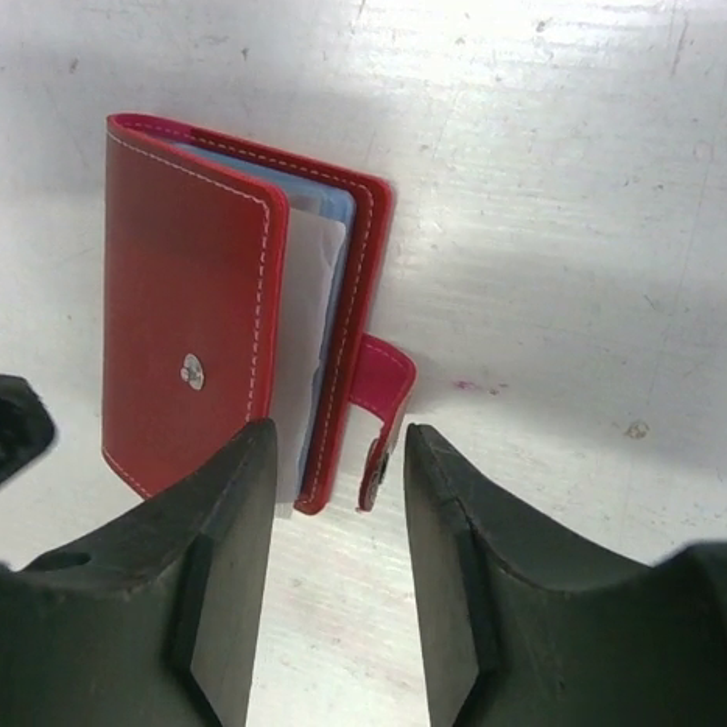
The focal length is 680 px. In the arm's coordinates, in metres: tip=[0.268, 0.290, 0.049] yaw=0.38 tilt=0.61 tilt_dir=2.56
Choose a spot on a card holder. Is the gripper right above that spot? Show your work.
Card holder: at (203, 307)
Where the gripper would land: (390, 372)
Gap right in the picture ≈ -0.037 m
Gap up in the picture ≈ 0.022 m
Picture right, in the arm's axes = (cos(yaw), sin(yaw)) = (cos(0.38), sin(0.38)) = (0.929, 0.371)
Picture up, in the arm's axes = (-sin(yaw), cos(yaw)) = (-0.371, 0.929)
Move = gap right × picture right + gap up × picture up = -0.037 × (0.929, 0.371) + 0.022 × (-0.371, 0.929) = (-0.043, 0.007) m
Goal = tip + move = (0.268, 0.290) + (-0.043, 0.007) = (0.225, 0.297) m
Length of the move = √((-0.043)² + 0.007²) = 0.044 m
Lined up (within 0.02 m)? 0.044 ≥ 0.02, so no
